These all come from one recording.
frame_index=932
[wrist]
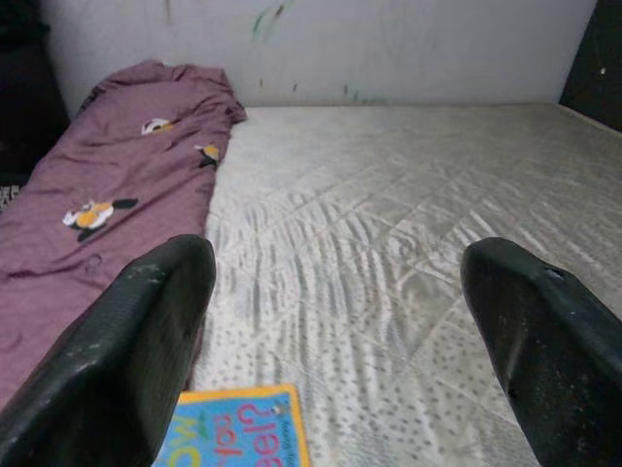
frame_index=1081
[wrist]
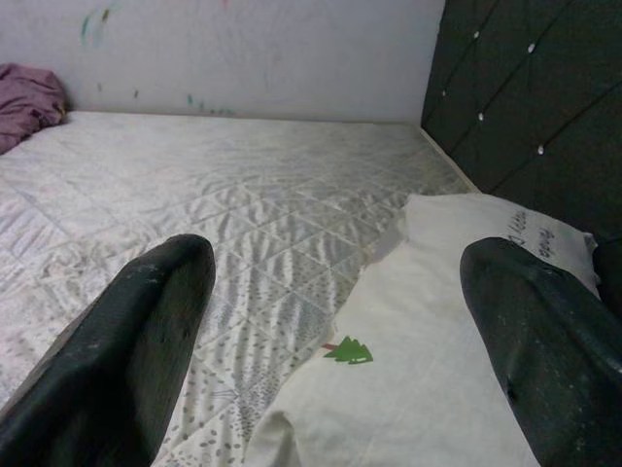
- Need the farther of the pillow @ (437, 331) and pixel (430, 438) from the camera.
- the pillow @ (437, 331)
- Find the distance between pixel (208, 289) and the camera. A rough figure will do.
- 10 cm
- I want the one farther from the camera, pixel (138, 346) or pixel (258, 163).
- pixel (258, 163)
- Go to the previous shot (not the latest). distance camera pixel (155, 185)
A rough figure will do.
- 83 cm
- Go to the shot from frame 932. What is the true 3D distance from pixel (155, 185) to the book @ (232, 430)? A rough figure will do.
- 56 cm
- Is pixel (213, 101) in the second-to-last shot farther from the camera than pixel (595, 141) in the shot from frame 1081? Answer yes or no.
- yes
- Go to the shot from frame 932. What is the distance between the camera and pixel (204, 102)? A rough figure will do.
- 116 cm
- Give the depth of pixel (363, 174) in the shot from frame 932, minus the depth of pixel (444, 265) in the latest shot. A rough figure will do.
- 47 cm
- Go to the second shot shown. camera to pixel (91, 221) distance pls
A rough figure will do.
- 79 cm
